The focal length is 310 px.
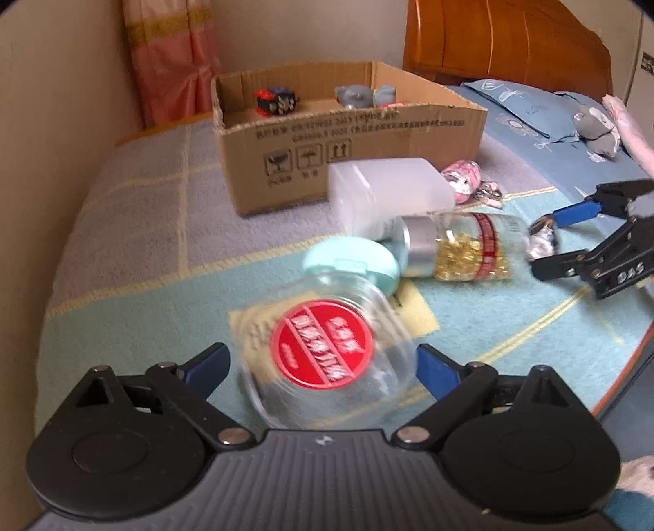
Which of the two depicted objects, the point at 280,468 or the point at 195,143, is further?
the point at 195,143

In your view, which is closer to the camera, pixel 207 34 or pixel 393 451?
pixel 393 451

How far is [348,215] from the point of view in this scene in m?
0.208

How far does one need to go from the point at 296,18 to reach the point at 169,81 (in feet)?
1.764

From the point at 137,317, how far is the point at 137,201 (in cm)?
14.3

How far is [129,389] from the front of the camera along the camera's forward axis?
0.261 feet

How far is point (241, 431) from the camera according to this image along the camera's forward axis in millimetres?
62

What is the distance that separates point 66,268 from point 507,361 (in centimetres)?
35.1

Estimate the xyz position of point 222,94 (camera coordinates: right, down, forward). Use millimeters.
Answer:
(-139, -248, 352)

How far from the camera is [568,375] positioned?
5.73 inches

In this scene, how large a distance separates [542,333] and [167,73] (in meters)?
0.860

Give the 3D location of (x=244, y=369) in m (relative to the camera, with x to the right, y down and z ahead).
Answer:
(-0.042, 0.051, 0.155)

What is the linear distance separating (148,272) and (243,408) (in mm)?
129

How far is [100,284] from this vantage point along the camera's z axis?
19.1 cm

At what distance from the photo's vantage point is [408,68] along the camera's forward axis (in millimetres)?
902

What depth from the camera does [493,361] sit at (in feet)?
0.521

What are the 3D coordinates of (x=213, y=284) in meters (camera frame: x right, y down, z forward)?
(-0.074, 0.007, 0.198)

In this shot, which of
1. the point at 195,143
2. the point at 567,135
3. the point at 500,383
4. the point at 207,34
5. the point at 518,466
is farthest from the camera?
the point at 567,135

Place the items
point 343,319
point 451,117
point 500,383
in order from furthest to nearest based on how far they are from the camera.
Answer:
point 451,117
point 343,319
point 500,383

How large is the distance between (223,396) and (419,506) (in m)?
0.132

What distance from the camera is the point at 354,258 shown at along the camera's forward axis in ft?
0.596

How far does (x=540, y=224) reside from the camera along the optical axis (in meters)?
0.219

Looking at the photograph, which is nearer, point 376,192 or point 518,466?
point 518,466
